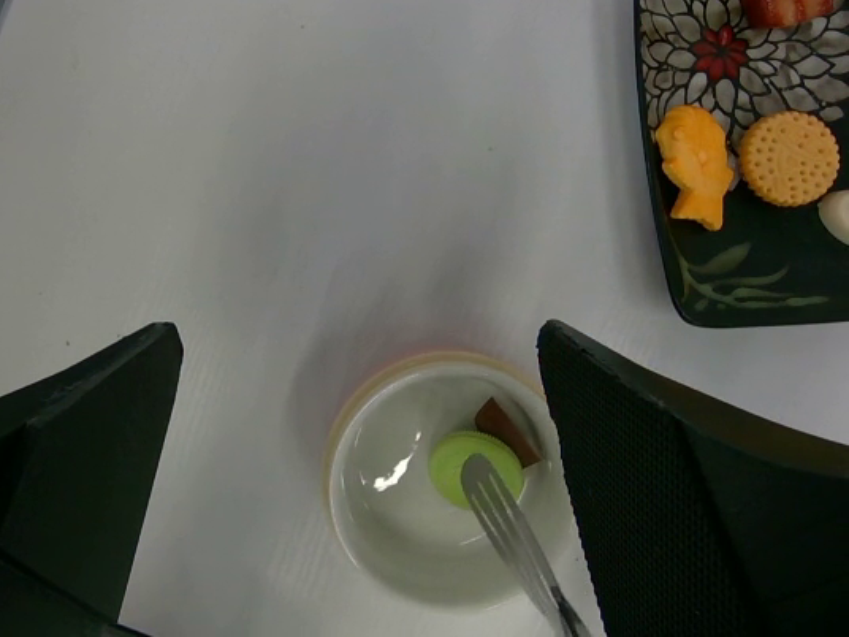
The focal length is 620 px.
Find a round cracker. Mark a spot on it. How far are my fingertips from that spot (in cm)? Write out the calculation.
Where the fingertips would meet: at (354, 337), depth ≈ 14.9 cm
Round cracker: at (789, 159), depth ≈ 30.6 cm
Ahead = object depth - fingertip depth = 30.6 - 14.9 = 15.7 cm
Right of the fingertips ≈ 21.9 cm
Down from the fingertips ≈ -6.8 cm
Distance = sqrt(ahead^2 + right^2 + down^2) = sqrt(15.7^2 + 21.9^2 + (-6.8)^2) = 27.8 cm
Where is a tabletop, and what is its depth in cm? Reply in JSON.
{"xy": [230, 114], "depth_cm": 32.7}
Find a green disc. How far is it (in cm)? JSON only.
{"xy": [447, 469], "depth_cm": 28.8}
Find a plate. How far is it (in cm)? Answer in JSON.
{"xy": [721, 273], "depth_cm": 30.8}
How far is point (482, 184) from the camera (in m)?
0.325
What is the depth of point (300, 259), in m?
0.325
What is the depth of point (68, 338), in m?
0.324
